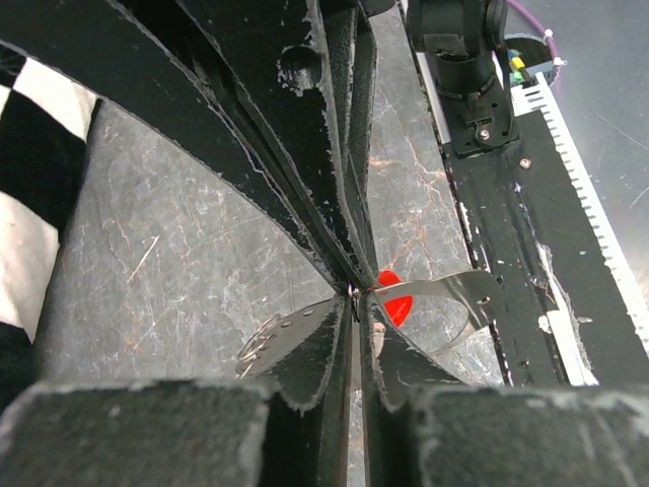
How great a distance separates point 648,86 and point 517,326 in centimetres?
29.0

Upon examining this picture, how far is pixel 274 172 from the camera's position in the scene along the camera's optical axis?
10.0cm

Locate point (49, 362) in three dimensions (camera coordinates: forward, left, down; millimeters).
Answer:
(561, 335, 146)

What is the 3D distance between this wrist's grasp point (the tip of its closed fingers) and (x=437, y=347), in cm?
28.4

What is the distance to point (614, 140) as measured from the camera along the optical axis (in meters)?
0.417

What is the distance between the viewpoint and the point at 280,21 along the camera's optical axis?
0.070 m

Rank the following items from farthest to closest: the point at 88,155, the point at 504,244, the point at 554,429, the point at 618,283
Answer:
the point at 88,155, the point at 504,244, the point at 618,283, the point at 554,429

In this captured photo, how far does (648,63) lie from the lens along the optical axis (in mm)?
434

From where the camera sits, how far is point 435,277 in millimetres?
430

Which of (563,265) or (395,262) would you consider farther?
(395,262)

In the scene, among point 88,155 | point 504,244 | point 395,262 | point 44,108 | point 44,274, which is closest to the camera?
point 504,244

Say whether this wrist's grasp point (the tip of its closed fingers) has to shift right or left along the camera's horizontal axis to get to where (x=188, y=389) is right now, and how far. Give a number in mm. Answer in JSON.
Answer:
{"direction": "left", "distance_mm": 21}

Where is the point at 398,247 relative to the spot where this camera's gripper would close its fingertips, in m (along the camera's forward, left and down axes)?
(0.309, -0.068, -0.015)

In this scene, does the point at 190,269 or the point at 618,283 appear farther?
the point at 190,269

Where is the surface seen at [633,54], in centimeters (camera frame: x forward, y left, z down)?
(44.4, -33.4, -20.5)

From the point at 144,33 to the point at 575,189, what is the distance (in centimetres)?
44.0

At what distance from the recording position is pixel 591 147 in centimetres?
42.3

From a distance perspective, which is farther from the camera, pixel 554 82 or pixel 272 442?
pixel 554 82

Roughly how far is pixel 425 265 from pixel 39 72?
1.895ft

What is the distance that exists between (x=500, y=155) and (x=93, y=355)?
0.522 meters

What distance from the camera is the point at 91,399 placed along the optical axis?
0.114ft

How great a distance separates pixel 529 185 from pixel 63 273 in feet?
1.946

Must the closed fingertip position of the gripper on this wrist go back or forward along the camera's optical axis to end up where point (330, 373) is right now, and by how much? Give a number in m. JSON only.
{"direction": "back", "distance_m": 0.067}

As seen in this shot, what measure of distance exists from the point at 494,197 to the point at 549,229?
2.52 inches

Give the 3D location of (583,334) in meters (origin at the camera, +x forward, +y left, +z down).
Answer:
(0.361, -0.225, 0.079)

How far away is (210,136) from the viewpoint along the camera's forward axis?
0.091m

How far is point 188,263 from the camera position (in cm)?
54.7
